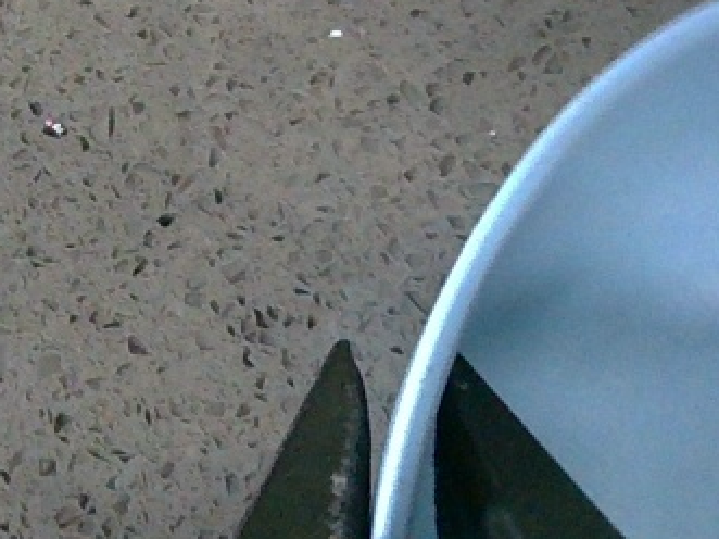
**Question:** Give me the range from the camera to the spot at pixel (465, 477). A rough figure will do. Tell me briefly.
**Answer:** 8 centimetres, roughly.

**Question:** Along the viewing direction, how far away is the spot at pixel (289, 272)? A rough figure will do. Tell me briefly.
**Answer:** It's roughly 13 centimetres from the lens.

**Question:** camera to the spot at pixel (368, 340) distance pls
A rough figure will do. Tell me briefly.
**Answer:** Depth: 13 centimetres.

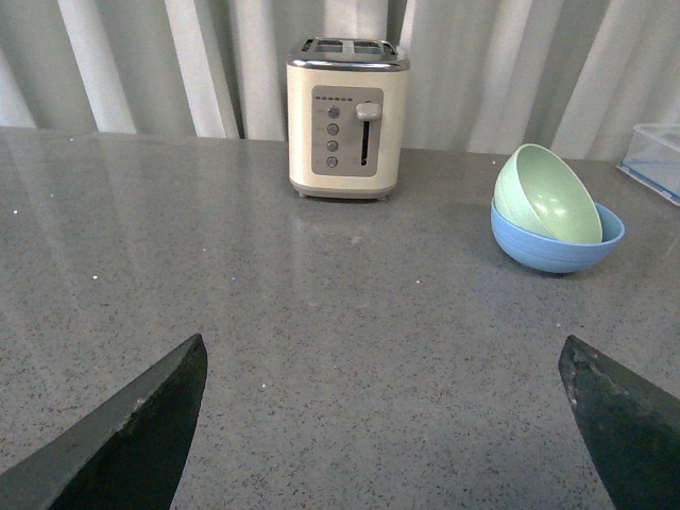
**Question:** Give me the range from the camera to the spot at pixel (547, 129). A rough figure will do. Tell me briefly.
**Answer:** 77 centimetres, roughly.

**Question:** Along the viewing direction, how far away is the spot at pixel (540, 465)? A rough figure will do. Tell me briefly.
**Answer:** It's roughly 26 centimetres from the lens.

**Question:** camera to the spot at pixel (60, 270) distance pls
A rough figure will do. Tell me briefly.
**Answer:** Depth: 43 centimetres.

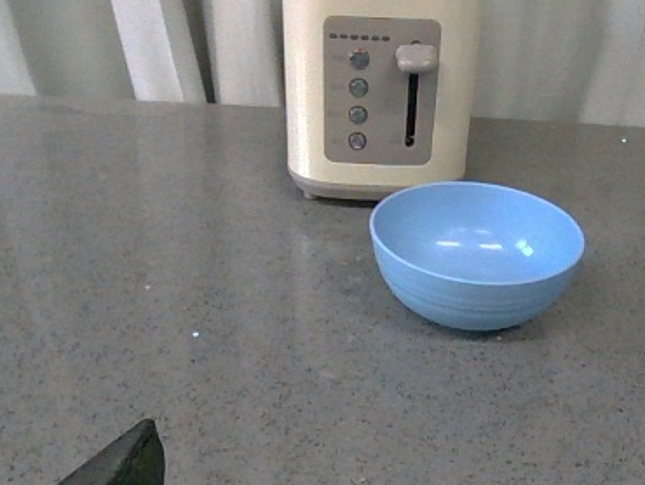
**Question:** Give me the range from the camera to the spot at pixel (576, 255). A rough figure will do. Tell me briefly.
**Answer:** 40 centimetres, roughly.

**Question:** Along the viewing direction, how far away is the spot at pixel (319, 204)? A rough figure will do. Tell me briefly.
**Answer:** It's roughly 60 centimetres from the lens.

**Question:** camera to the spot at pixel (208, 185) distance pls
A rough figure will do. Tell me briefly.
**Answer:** Depth: 64 centimetres.

